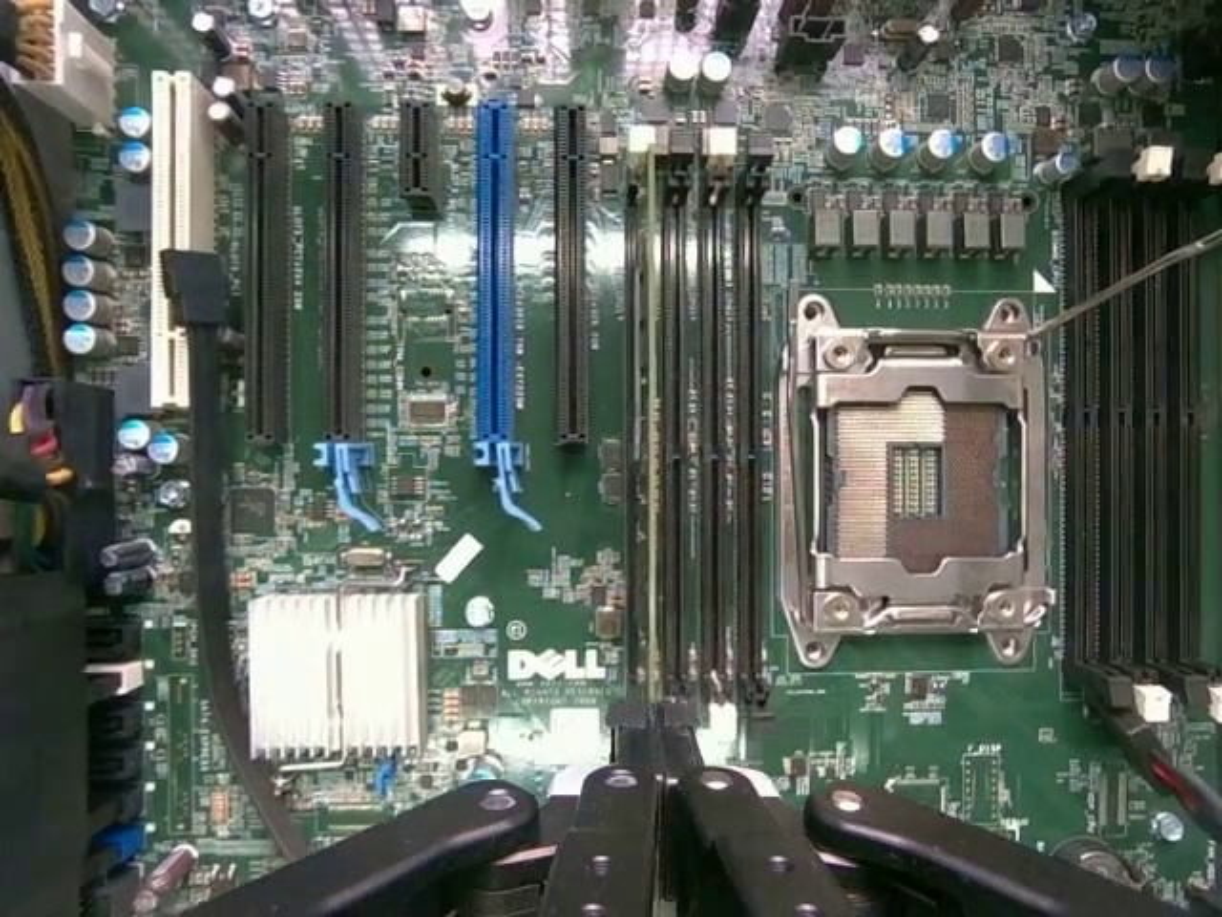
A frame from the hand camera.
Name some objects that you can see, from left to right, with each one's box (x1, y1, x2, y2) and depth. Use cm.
green computer motherboard: [97, 0, 1222, 909]; 20.7 cm
black flat cable: [160, 250, 309, 860]; 18.3 cm
silver heatsink: [248, 592, 428, 758]; 19.5 cm

